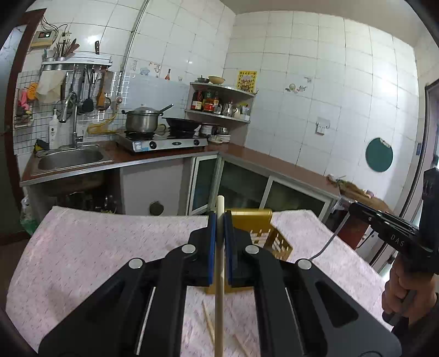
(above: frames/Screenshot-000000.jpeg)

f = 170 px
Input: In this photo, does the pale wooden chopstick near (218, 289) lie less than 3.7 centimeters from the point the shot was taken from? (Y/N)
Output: N
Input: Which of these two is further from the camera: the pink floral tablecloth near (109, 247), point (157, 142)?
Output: point (157, 142)
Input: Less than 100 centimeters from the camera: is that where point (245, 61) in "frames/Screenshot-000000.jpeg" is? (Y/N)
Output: N
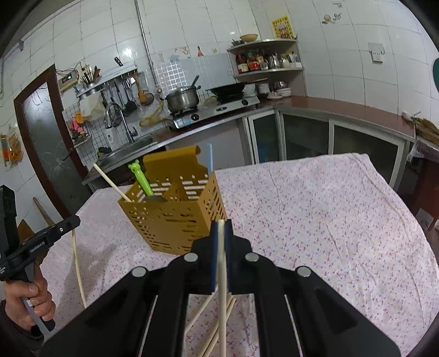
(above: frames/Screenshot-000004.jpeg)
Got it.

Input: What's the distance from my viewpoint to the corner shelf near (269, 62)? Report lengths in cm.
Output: 133.0 centimeters
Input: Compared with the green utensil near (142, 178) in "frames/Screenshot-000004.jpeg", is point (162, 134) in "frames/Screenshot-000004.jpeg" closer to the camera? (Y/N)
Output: N
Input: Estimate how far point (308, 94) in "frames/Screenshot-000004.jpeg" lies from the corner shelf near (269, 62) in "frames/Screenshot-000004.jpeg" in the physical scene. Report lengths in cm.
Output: 52.2 centimeters
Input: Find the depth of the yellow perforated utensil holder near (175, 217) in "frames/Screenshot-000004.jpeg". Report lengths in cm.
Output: 21.7 centimeters
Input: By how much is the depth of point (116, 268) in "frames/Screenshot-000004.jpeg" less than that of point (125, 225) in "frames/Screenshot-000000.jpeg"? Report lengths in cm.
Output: 14.1 centimeters
